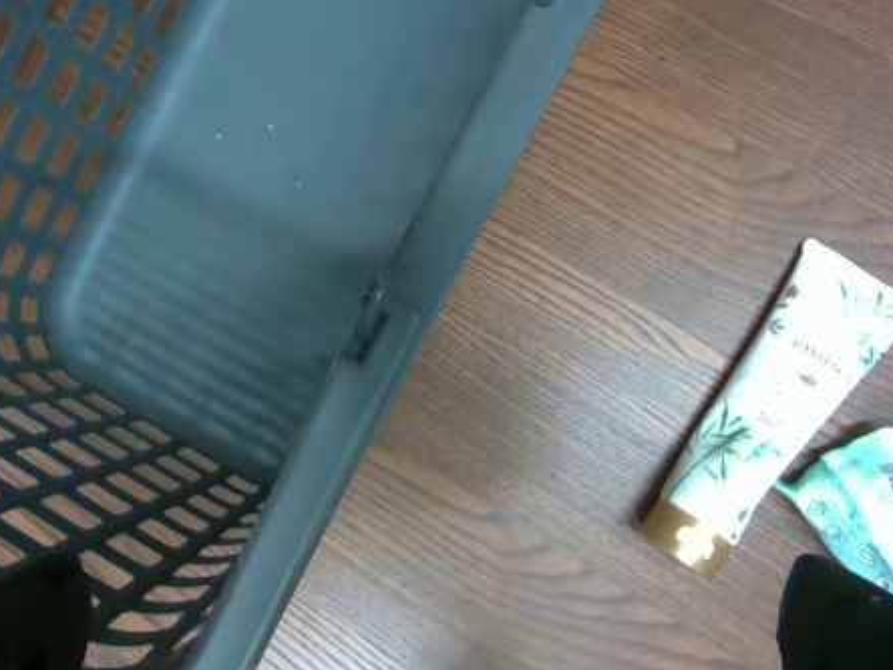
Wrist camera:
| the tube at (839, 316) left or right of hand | right |
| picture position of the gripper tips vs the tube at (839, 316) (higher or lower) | lower |
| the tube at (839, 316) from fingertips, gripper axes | right by 9.8 inches, down by 3.0 inches, forward by 11.5 inches |
